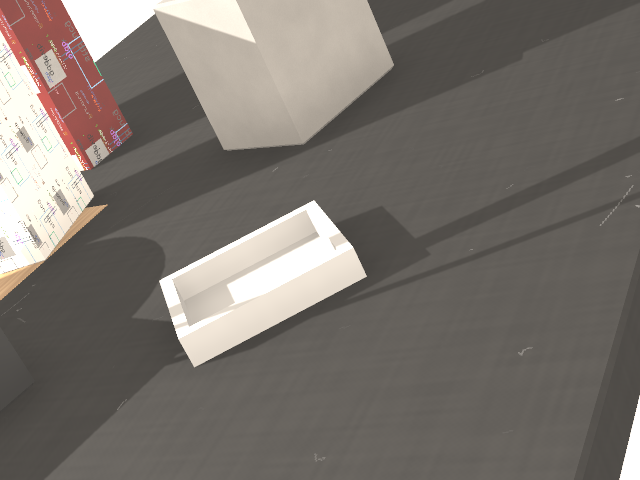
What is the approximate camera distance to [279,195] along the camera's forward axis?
695 millimetres

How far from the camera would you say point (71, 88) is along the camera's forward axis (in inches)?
35.71

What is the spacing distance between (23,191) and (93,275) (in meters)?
0.100

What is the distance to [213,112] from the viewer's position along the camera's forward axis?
79.4 centimetres

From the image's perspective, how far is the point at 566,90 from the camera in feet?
2.133

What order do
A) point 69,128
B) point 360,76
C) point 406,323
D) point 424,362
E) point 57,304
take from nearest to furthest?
point 424,362
point 406,323
point 57,304
point 360,76
point 69,128

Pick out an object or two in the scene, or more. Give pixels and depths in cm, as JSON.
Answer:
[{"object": "tray", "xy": [254, 273], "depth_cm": 60.3}]

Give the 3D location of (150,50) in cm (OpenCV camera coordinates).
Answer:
(-18.5, -20.7, 122.4)

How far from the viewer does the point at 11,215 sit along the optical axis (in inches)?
29.76

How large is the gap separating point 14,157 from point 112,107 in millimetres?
184

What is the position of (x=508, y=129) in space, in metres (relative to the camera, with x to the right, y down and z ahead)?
(0.107, -0.063, 0.636)

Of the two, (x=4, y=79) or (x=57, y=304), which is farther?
(x=4, y=79)

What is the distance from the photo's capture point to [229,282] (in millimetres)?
606

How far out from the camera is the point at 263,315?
546mm

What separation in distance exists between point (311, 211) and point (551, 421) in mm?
239

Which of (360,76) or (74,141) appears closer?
(360,76)

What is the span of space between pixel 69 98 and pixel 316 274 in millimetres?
431

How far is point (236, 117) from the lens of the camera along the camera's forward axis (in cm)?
78.1
